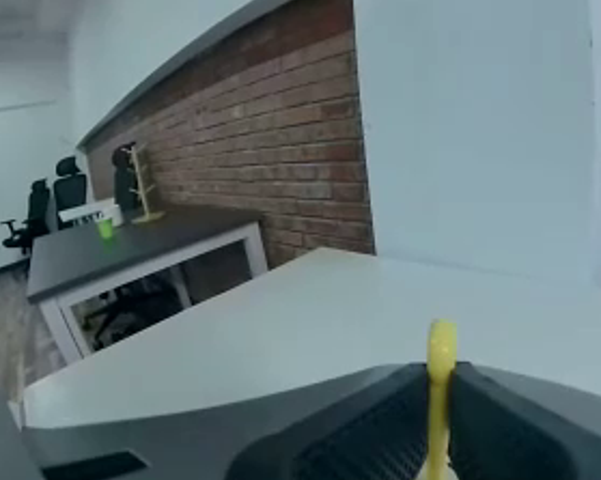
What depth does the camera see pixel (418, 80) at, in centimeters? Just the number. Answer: 45.1
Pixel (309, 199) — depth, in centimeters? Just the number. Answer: 102.3
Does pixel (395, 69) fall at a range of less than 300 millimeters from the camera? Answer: No
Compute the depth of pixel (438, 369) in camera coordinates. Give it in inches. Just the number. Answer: 3.9
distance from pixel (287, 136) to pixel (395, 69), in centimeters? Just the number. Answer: 57.0
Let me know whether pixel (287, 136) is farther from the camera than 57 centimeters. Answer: Yes
